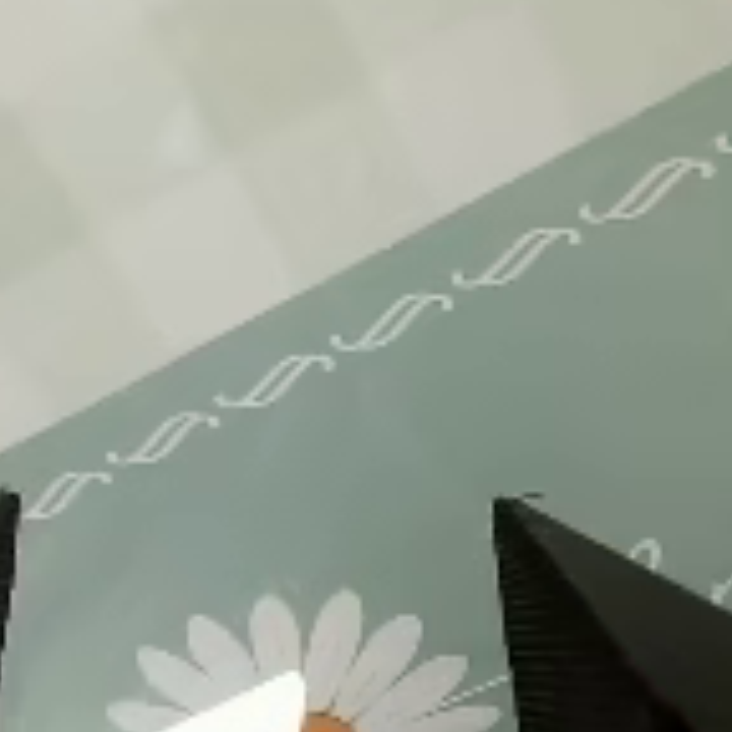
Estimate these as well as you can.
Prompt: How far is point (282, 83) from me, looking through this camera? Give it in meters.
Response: 0.29 m.

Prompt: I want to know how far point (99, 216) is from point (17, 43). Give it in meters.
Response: It comes to 0.05 m.

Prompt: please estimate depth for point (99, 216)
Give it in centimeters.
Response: Looks like 30 cm.

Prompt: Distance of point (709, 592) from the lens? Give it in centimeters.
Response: It's roughly 35 cm from the lens.

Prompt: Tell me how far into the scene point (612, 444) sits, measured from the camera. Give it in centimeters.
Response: Roughly 33 cm from the viewpoint.

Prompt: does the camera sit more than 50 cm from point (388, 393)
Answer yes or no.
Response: no

